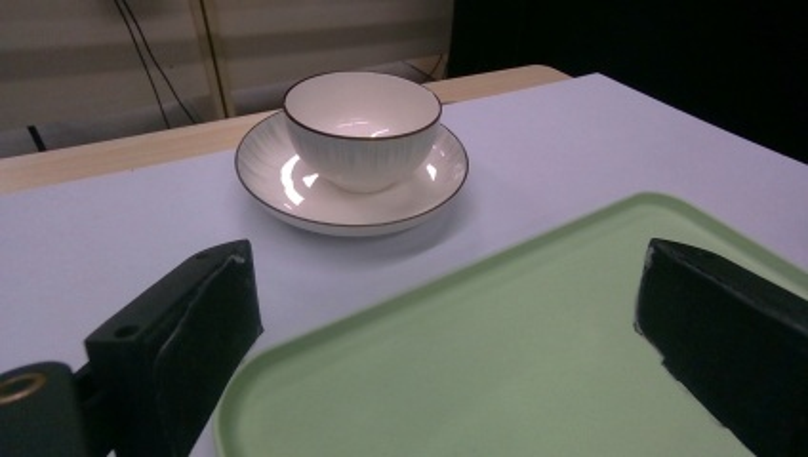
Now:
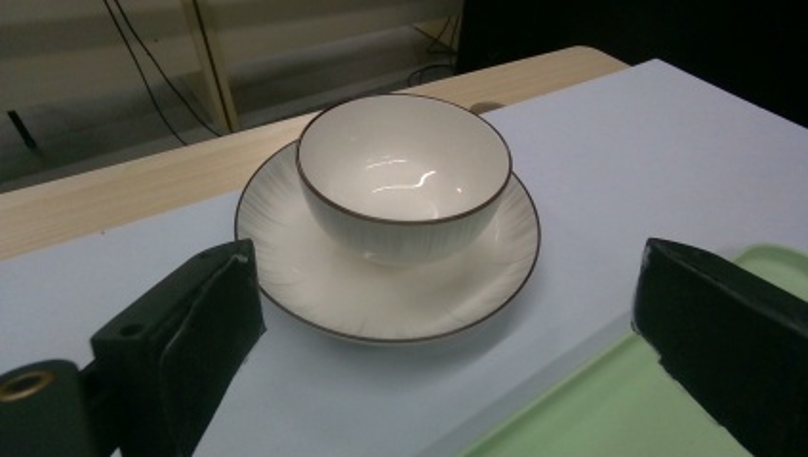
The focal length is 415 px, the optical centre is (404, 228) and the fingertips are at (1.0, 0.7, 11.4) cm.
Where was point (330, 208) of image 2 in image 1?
[303, 130]
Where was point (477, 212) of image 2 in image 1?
[410, 136]
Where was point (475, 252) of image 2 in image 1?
[420, 188]
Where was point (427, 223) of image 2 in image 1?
[373, 140]
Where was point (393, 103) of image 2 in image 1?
[361, 78]
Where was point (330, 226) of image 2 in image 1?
[305, 149]
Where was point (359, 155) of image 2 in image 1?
[332, 115]
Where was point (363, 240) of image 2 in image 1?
[327, 156]
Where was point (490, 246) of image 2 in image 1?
[432, 184]
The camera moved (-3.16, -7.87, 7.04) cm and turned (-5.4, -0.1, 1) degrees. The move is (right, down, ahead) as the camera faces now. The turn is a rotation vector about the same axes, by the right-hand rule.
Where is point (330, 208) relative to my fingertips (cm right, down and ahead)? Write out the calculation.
Match in image 1: (303, 130)
Lens distortion: small
Without the rotation = (303, 130) rotated by (5.4, 0.1, -1) degrees = (299, 90)
Parallax in y = 90 - 208 = -118 px
Pixels from centre = 90 - 228 = -138 px
Depth = (focal length * move down - pixels from centre * move ahead) / parallax = (415 * (-7.87) - (-138) * 7.04) / (-118) = (-3266.05 - (-971.52)) / (-118) = -2294.53 / (-118) = 19.4 cm
Right of the camera = (x - centre x) * depth / focal length = (330 - 404) * 19.4 / 415 = -3.5 cm
Down from the camera = (y - centre y) * depth / focal length = (208 - 228) * 19.4 / 415 = -0.9 cm
From the fingertips = (right, down, depth) - fingertips = (-3.5, -0.9, 19.4) - (1.0, 0.7, 11.4) = (-4.5, -1.6, 8.0) cm
Between the fingers? no
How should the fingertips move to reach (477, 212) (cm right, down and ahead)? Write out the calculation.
Match in image 1: (410, 136)
Lens distortion: small
Without the rotation = (410, 136) rotated by (5.4, 0.1, -1) degrees = (409, 94)
Parallax in y = 94 - 212 = -118 px
Pixels from centre = 94 - 228 = -134 px
Depth = (focal length * move down - pixels from centre * move ahead) / parallax = (415 * (-7.87) - (-134) * 7.04) / (-118) = (-3266.05 - (-943.36)) / (-118) = -2322.69 / (-118) = 19.7 cm
Right of the camera = (x - centre x) * depth / focal length = (477 - 404) * 19.7 / 415 = 3.5 cm
Down from the camera = (y - centre y) * depth / focal length = (212 - 228) * 19.7 / 415 = -0.8 cm
From the fingertips = (right, down, depth) - fingertips = (3.5, -0.8, 19.7) - (1.0, 0.7, 11.4) = (2.5, -1.5, 8.3) cm
Between the fingers? no
